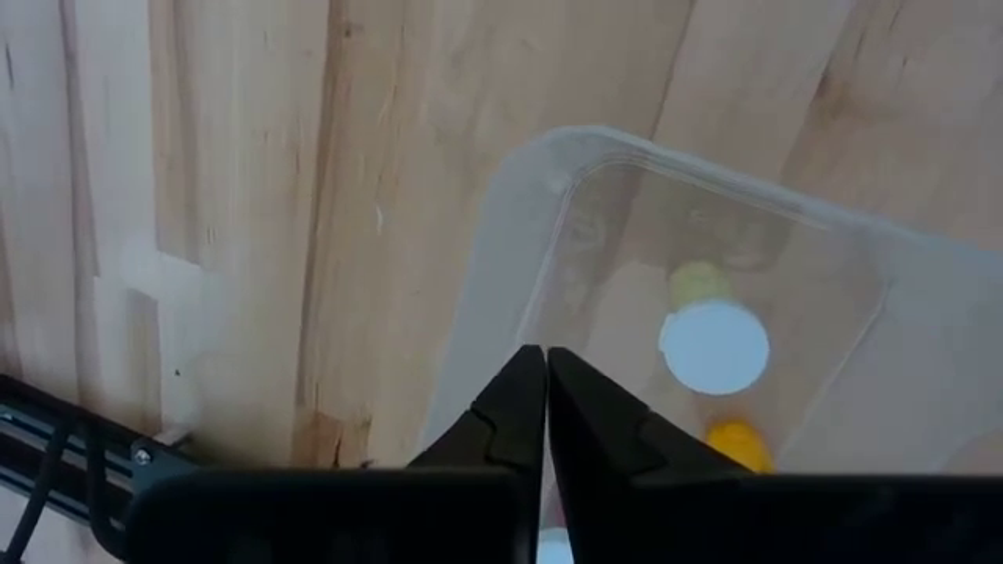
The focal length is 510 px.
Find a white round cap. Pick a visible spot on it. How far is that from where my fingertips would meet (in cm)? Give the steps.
Where the fingertips would meet: at (552, 375), depth ≈ 11.0 cm
White round cap: at (712, 339), depth ≈ 13.9 cm
Forward = object depth − fingertip depth = 13.9 − 11.0 = 2.9 cm
Right of the fingertips ≈ 4.7 cm
Down from the fingertips ≈ -0.5 cm
Total distance = √(forward² + right² + down²) = √(2.9² + 4.7² + (-0.5)²) = 5.5 cm
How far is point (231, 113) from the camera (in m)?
0.23
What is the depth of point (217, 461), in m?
0.31
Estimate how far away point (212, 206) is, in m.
0.25
